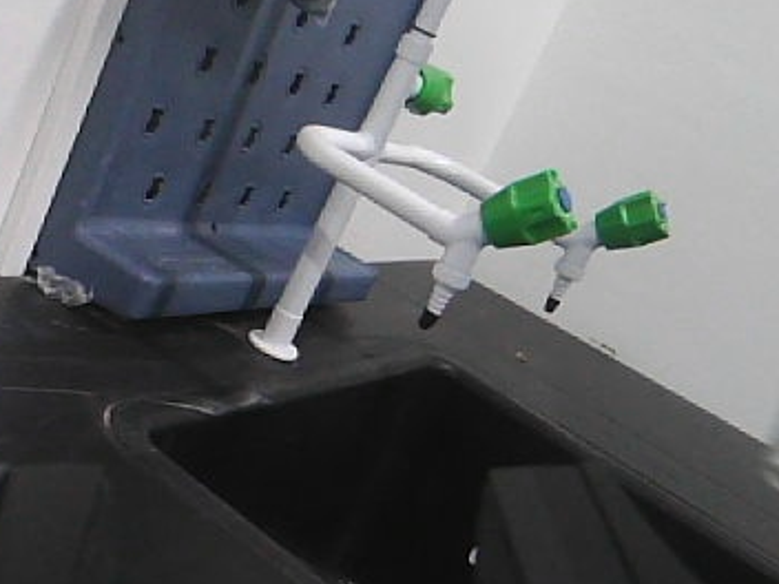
Looking at the green knob located at x=530, y=211, how wide is it?
A. 3.3 centimetres
B. 5.4 centimetres
C. 1.3 centimetres
D. 2.0 centimetres
B

